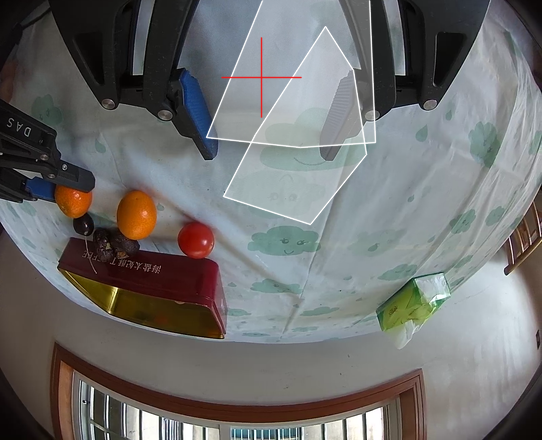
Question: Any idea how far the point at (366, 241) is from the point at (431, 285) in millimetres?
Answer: About 211 mm, straight-line.

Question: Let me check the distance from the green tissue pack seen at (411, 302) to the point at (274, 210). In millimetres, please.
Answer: Close to 289 mm.

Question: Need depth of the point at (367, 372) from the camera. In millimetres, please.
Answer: 519 mm from the camera.

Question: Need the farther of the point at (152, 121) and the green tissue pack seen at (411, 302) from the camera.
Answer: The green tissue pack seen at (411, 302) sits farther back.

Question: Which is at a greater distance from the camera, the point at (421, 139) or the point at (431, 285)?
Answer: The point at (431, 285).

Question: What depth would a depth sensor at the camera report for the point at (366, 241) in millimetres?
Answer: Somewhere near 195 mm.

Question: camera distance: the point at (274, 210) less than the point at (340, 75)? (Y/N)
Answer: N

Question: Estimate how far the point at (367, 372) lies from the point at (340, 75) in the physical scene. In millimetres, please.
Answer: It's about 845 mm.

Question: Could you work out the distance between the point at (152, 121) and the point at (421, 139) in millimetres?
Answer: approx 185 mm

